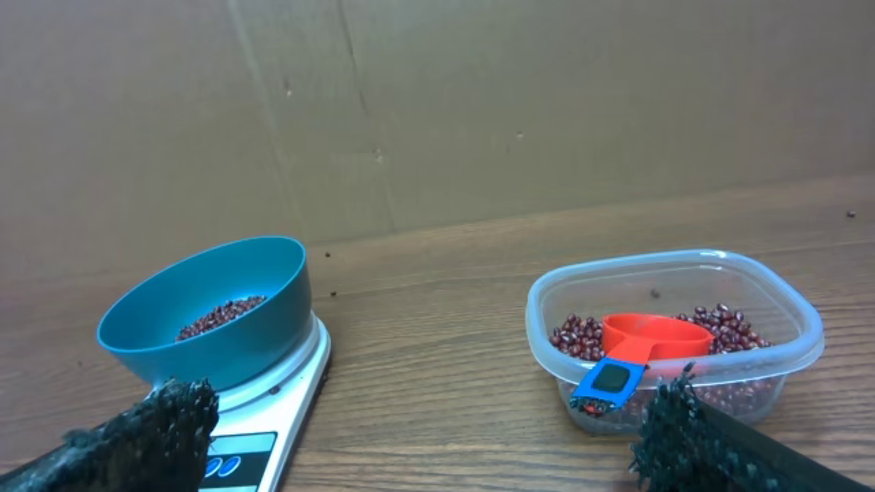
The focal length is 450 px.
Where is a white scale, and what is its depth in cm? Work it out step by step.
Location: (265, 405)
Edge pixels: (228, 389), (304, 422)
Size in pixels = sqrt((304 - 228)^2 + (422 - 389)^2) = 83 px
Physical size ≈ 6.4 cm
Depth = focal length * physical size / size in pixels = 450 * 6.4 / 83 = 34.7 cm
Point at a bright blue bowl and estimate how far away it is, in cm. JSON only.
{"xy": [253, 267], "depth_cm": 44.7}
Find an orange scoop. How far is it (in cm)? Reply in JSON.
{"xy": [643, 336], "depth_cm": 27.6}
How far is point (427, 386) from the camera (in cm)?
36.0
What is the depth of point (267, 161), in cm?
62.9
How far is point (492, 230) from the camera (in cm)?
59.3
